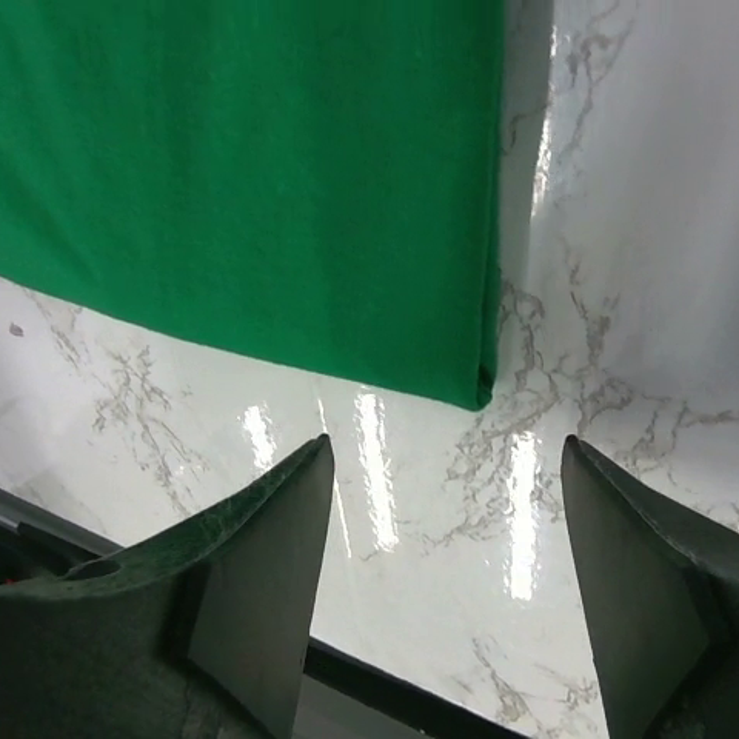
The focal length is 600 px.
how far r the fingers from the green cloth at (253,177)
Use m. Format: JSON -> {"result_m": 0.082}
